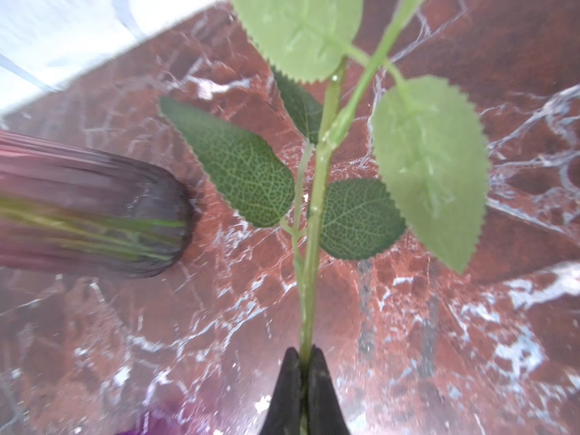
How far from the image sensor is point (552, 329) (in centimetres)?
14.7

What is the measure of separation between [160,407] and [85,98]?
0.374 m

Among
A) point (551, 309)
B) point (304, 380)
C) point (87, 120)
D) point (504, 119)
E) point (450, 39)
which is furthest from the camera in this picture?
point (87, 120)

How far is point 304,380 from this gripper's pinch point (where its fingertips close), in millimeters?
16

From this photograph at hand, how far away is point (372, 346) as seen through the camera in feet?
0.595

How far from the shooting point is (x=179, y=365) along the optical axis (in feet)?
0.776

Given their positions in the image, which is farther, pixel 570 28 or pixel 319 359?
pixel 570 28

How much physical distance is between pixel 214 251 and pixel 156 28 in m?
0.291

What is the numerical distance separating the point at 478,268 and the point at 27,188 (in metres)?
0.291

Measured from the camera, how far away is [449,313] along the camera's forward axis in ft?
0.549

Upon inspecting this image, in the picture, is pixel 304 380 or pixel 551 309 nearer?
pixel 304 380

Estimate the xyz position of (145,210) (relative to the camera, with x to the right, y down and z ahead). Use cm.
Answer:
(-11.8, -0.6, 20.8)

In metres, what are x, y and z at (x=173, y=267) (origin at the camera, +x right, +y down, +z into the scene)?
(-0.119, 0.048, 0.256)

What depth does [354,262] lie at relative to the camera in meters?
0.194

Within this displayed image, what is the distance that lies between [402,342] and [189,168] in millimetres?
251

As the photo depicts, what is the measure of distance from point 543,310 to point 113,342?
0.377m

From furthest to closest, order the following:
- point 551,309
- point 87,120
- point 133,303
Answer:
1. point 87,120
2. point 133,303
3. point 551,309

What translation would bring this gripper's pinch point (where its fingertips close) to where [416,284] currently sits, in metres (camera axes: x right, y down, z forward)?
(0.089, -0.005, 0.082)

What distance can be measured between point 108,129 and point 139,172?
17.1 centimetres

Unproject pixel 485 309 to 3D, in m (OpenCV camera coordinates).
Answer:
(0.134, 0.059, 0.160)

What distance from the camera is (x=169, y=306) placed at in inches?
9.86

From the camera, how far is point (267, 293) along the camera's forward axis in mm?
216

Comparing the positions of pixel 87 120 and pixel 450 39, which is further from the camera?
pixel 87 120

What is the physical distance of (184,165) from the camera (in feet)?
0.888

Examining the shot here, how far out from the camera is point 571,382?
140mm

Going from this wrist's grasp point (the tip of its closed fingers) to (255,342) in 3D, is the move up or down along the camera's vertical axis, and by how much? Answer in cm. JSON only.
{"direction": "down", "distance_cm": 5.0}

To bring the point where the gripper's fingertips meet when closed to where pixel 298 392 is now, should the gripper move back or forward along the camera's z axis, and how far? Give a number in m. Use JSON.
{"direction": "back", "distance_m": 0.024}
